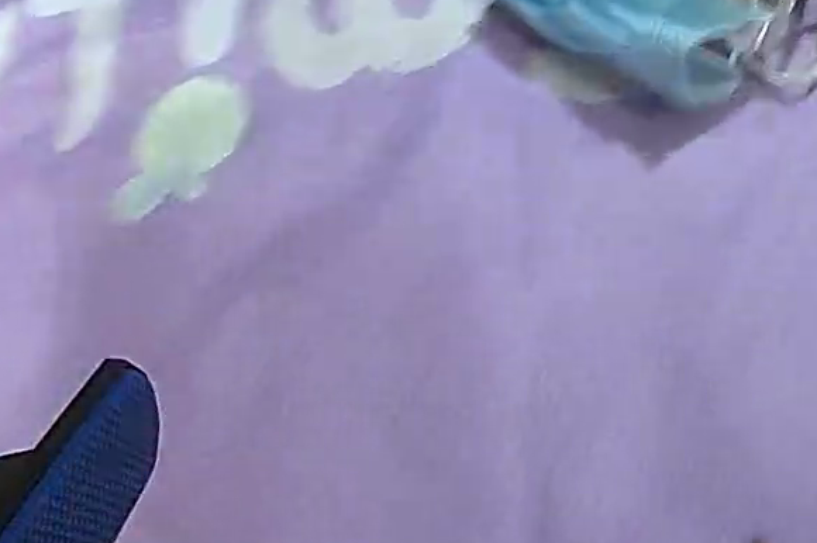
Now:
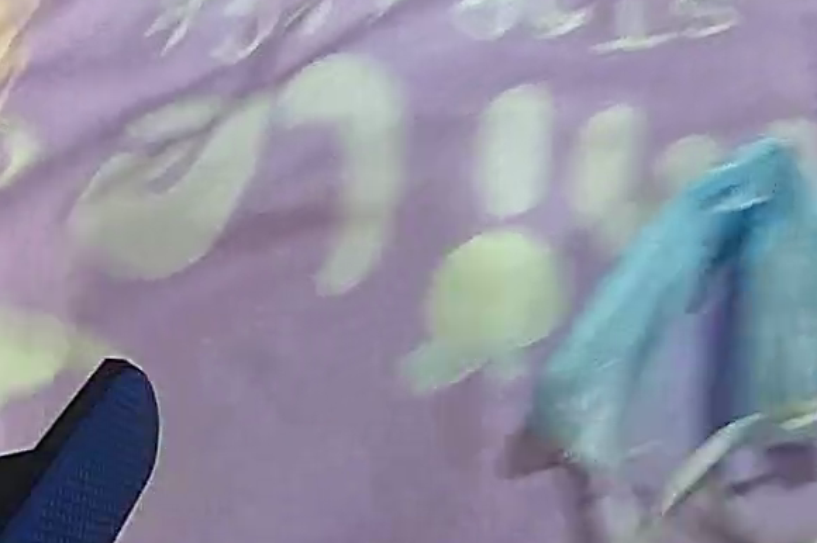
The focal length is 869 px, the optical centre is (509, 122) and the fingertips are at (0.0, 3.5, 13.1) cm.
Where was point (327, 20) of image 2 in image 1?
out of view
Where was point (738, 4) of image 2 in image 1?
out of view
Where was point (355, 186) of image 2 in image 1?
[81, 59]
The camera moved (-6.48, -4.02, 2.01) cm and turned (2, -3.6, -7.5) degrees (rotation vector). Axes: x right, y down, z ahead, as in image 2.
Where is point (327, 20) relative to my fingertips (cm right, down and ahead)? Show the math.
Match in image 1: out of view, so can't triangulate
Estimated depth ≈ 25.2 cm
Right of the camera = (x − centre x) × depth ÷ focal length = (327 − 509) × 25.2 ÷ 869 = -5.3 cm
Down from the camera = (y − centre y) × depth ÷ focal length = (20 − 122) × 25.2 ÷ 869 = -3.0 cm
Offset = (right, down, depth) − fingertips = (-5.3, -3.0, 25.2) − (0.0, 3.5, 13.1) = (-5.3, -6.5, 12.1) cm
Between the fingers? no
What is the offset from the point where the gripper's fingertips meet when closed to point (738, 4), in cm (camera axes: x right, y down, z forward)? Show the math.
Match in image 1: out of view, so can't triangulate
Estimated depth ≈ 24.9 cm
Right of the camera ≈ 6.8 cm
Down from the camera ≈ -3.5 cm
Offset = (right, down, depth) − fingertips = (6.8, -3.5, 24.9) − (0.0, 3.5, 13.1) = (6.8, -7.0, 11.8) cm
Between the fingers? no
